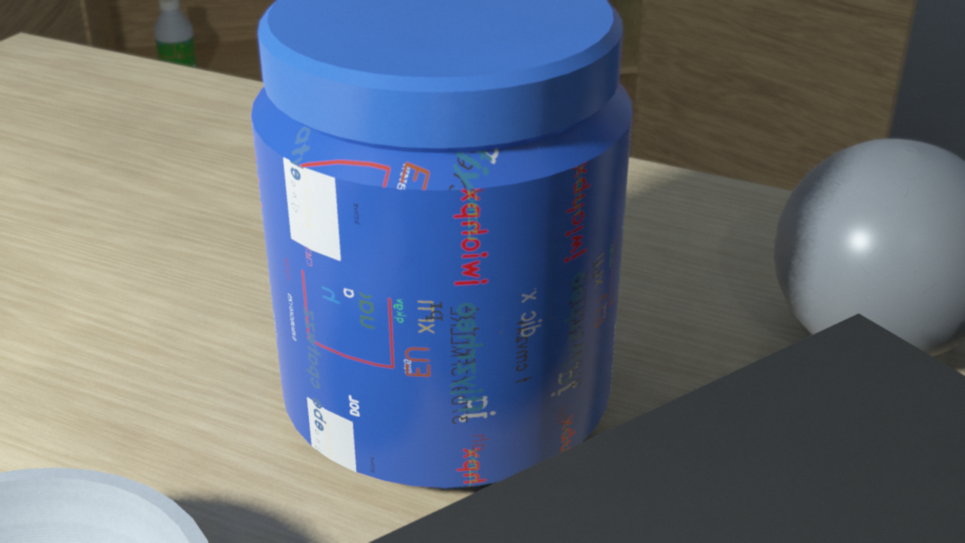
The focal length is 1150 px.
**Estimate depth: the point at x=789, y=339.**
about 12.1 in

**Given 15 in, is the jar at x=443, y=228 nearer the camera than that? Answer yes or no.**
yes

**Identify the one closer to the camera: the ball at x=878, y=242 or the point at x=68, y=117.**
the ball at x=878, y=242

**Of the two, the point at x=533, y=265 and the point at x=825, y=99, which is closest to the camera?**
the point at x=533, y=265

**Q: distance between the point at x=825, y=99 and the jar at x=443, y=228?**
about 63.2 in

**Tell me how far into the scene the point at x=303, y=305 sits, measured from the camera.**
about 9.4 in

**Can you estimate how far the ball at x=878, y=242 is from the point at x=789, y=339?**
about 2.0 in

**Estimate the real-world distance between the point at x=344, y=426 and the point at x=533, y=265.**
about 2.3 in

